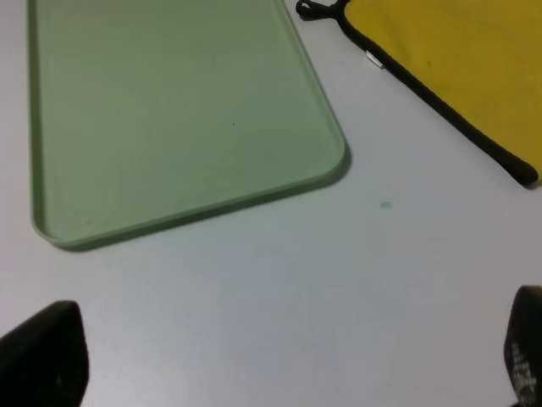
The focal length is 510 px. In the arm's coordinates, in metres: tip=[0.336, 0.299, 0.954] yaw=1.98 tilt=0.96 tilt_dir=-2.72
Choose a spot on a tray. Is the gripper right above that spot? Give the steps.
Tray: at (169, 110)
Where the gripper would land: below the picture
Error right in the picture ≈ -0.105 m
Error up in the picture ≈ 0.292 m
Picture right, in the arm's axes = (cos(yaw), sin(yaw)) = (cos(1.98), sin(1.98)) = (-0.398, 0.917)
Picture up, in the arm's axes = (-sin(yaw), cos(yaw)) = (-0.917, -0.398)
Move = error right × picture right + error up × picture up = -0.105 × (-0.398, 0.917) + 0.292 × (-0.917, -0.398) = (-0.226, -0.213) m
Goal = tip + move = (0.336, 0.299) + (-0.226, -0.213) = (0.110, 0.086) m
Length of the move = √((-0.226)² + (-0.213)²) = 0.311 m
Lined up (within 0.02 m)? 0.311 ≥ 0.02, so no
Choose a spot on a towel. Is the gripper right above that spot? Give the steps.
Towel: at (457, 60)
Where the gripper would land: below the picture
Error right in the picture ≈ 0.166 m
Error up in the picture ≈ 0.331 m
Picture right, in the arm's axes = (cos(yaw), sin(yaw)) = (cos(1.98), sin(1.98)) = (-0.398, 0.917)
Picture up, in the arm's axes = (-sin(yaw), cos(yaw)) = (-0.917, -0.398)
Move = error right × picture right + error up × picture up = 0.166 × (-0.398, 0.917) + 0.331 × (-0.917, -0.398) = (-0.370, 0.020) m
Goal = tip + move = (0.336, 0.299) + (-0.370, 0.020) = (-0.034, 0.319) m
Length of the move = √((-0.370)² + 0.020²) = 0.371 m
Lined up (within 0.02 m)? 0.371 ≥ 0.02, so no
